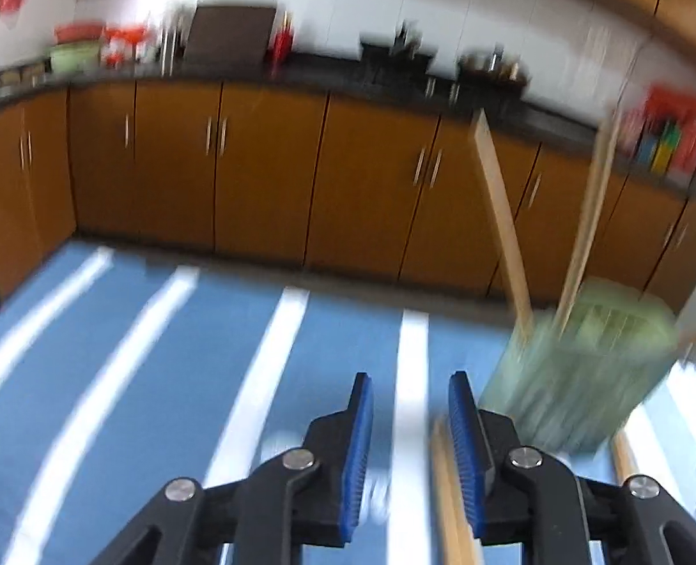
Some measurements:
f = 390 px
### How long would a straight line from the pale green slotted utensil holder located at [586, 368] to pixel [178, 334] be?
A) 16 cm B) 11 cm C) 34 cm D) 24 cm
C)

### How long would a straight line from pixel [641, 224] to the blue-and-white striped cloth located at [158, 384] be?
A) 79 cm B) 358 cm C) 169 cm D) 37 cm
C)

### How long would a straight line from pixel [581, 14] to pixel [378, 150] be?
A) 201 cm B) 127 cm C) 50 cm D) 80 cm
B)

### How long would a straight line from pixel [298, 496] to pixel [156, 146] be?
A) 150 cm B) 301 cm
A)

